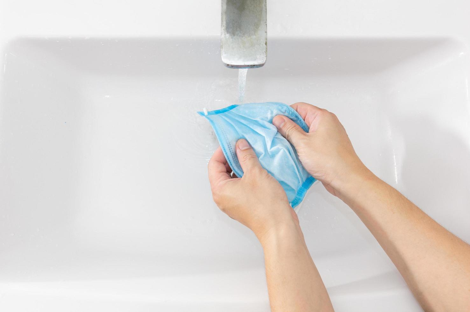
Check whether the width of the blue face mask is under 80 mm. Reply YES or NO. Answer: NO
